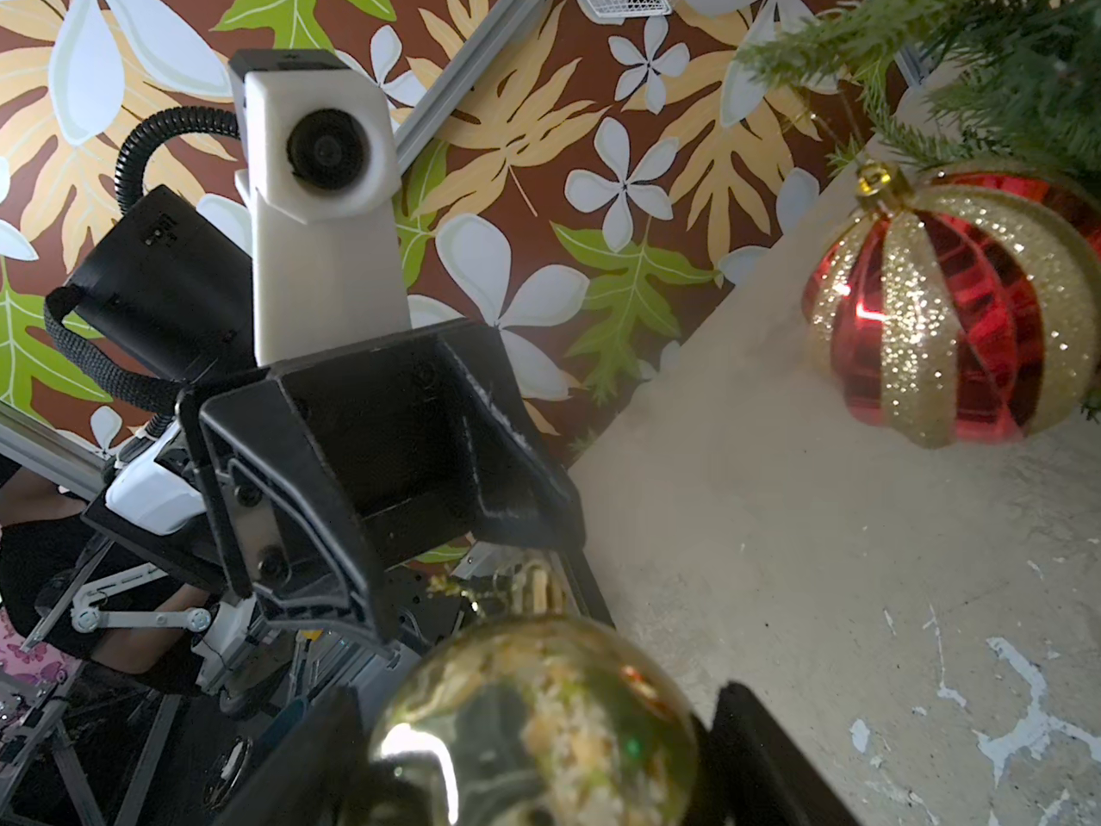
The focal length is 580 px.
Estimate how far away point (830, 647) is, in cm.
41.5
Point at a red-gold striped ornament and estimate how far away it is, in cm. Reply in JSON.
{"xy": [963, 312], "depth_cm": 13.8}
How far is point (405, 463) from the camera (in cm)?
19.6
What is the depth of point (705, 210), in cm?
75.8
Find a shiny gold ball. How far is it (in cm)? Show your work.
Location: (532, 760)
Opposite edges: (366, 758), (706, 758)
Size in the image = 706 - 366 = 340 px
True size ~ 4.5 cm
Distance from the camera = focal length * true size / size in the image = 580 * 4.5 / 340 = 7.7 cm
